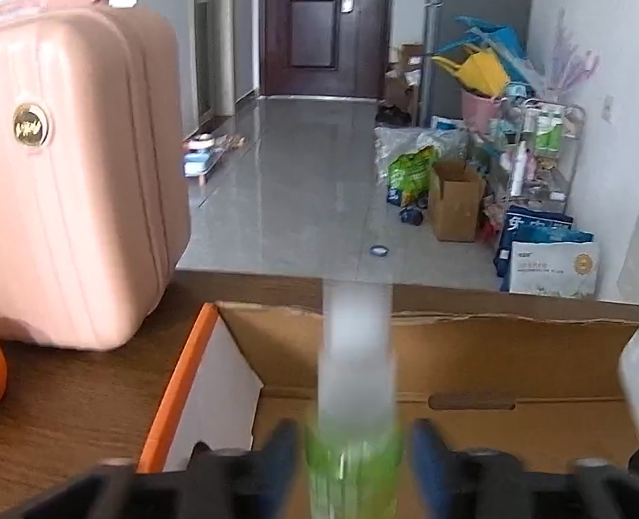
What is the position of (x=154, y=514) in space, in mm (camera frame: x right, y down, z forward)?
(-34, 51, 89)

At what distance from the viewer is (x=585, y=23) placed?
63.66 inches

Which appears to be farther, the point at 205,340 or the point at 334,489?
the point at 205,340

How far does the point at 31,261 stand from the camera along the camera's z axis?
11.65 inches

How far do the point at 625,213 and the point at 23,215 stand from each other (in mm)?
1500

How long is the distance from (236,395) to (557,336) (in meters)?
0.193

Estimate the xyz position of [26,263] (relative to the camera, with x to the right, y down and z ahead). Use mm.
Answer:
(-196, -2, 297)

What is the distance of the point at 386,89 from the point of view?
13.508ft

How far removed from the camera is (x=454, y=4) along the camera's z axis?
243.1cm

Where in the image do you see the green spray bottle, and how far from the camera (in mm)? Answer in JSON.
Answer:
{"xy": [356, 444], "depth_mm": 123}

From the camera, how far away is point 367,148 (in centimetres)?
325.3

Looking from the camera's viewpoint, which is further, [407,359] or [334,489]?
[407,359]

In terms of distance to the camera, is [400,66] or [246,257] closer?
[246,257]

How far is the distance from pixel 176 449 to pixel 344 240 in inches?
77.38

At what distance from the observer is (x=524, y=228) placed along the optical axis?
1606 mm

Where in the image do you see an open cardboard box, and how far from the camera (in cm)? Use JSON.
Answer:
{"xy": [494, 356], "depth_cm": 28.9}

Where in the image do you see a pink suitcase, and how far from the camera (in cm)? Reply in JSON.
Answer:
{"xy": [9, 174], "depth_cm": 26.3}

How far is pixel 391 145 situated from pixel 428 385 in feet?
7.726

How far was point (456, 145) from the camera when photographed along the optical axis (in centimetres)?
241.3

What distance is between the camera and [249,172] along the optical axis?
2856 millimetres
